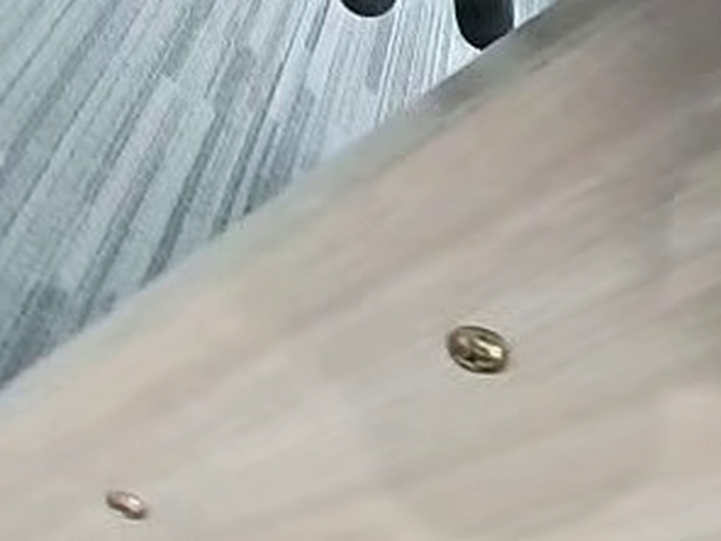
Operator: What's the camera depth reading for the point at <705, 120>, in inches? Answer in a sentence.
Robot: I'd estimate 3.5 inches.
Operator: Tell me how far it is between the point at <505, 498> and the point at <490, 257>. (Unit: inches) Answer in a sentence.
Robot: I get 2.7 inches.
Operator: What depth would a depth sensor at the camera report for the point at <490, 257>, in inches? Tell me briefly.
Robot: About 4.6 inches.
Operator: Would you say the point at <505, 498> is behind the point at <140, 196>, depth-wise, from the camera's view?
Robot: No
